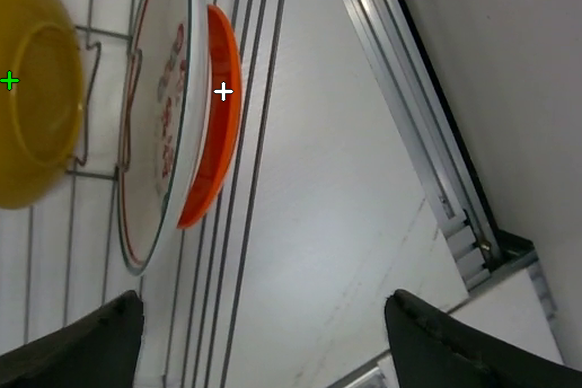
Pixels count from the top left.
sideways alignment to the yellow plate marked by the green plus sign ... Left: 14 centimetres
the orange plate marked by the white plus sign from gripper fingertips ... 14 centimetres
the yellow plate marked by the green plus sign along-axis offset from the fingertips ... 14 centimetres
